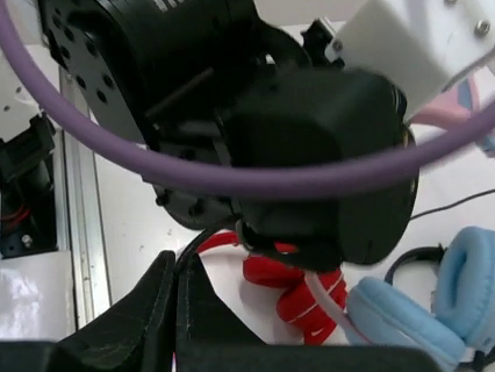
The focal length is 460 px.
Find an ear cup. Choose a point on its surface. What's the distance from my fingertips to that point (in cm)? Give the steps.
Where the fingertips would meet: pixel (179, 261), depth: about 14.9 cm
Ear cup: pixel (387, 316), depth: about 33.7 cm
Ahead = object depth - fingertip depth = 33.7 - 14.9 = 18.8 cm
Right of the fingertips: about 14.7 cm
Down from the fingertips: about 6.6 cm
Distance = sqrt(ahead^2 + right^2 + down^2) = sqrt(18.8^2 + 14.7^2 + 6.6^2) = 24.8 cm
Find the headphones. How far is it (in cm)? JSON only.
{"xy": [490, 290], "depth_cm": 30.3}
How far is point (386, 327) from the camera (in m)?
0.339
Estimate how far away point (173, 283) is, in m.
0.112
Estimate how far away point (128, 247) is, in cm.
57.6
